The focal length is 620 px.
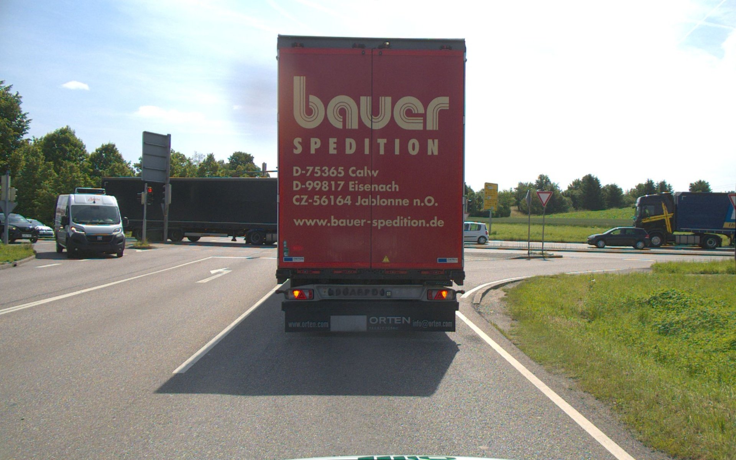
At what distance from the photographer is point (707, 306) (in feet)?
37.8

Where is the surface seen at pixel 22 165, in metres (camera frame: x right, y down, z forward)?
(-18.17, -3.01, 31.98)

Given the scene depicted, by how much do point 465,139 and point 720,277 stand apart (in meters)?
15.4

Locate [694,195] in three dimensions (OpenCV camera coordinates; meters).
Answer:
(23.77, -2.16, 45.86)

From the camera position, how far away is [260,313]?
10.6 m

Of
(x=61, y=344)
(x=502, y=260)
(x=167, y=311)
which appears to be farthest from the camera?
(x=502, y=260)

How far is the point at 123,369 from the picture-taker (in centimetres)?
649

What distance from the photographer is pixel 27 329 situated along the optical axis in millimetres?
8777

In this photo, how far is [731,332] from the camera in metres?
9.94

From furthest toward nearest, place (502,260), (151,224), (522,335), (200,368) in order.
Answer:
(151,224)
(502,260)
(522,335)
(200,368)

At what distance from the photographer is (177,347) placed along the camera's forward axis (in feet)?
24.9

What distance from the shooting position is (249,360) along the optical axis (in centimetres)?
705

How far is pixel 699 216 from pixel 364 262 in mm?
44547

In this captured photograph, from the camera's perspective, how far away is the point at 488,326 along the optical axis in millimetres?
9706

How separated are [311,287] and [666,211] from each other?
4421cm

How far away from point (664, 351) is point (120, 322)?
788cm

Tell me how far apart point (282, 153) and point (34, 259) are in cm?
1876

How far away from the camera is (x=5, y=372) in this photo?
20.7 feet

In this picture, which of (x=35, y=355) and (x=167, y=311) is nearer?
(x=35, y=355)

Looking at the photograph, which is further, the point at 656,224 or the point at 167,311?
the point at 656,224

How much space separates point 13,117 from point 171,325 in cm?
2951

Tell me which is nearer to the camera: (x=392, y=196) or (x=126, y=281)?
(x=392, y=196)

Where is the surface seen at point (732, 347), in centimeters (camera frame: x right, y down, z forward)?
(532, 171, 917)
